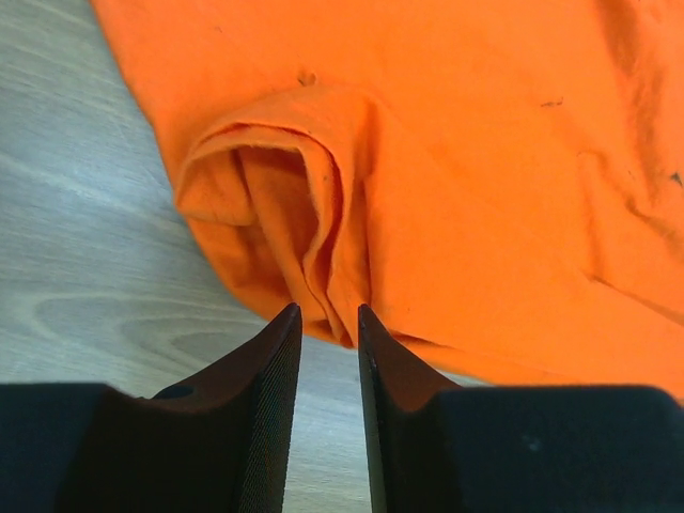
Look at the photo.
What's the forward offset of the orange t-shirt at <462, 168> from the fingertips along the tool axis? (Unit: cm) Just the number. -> 10.8
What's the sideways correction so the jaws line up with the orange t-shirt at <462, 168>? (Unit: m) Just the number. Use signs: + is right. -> 0.072
